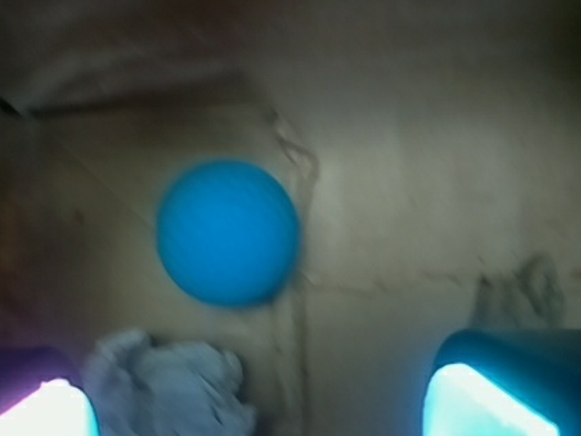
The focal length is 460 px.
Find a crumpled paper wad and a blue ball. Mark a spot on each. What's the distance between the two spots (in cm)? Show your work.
Crumpled paper wad: pixel (173, 431), depth ≈ 11.5 cm
Blue ball: pixel (228, 233), depth ≈ 12.2 cm
Offset in the image plane ≈ 5.2 cm
Depth offset = 12.2 − 11.5 = 0.7 cm
Total distance = √(offset in the image plane² + depth offset²) = √(5.2² + 0.7²) = 5.2 cm
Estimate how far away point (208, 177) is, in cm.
12.5
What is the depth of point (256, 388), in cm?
15.1
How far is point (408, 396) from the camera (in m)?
0.147
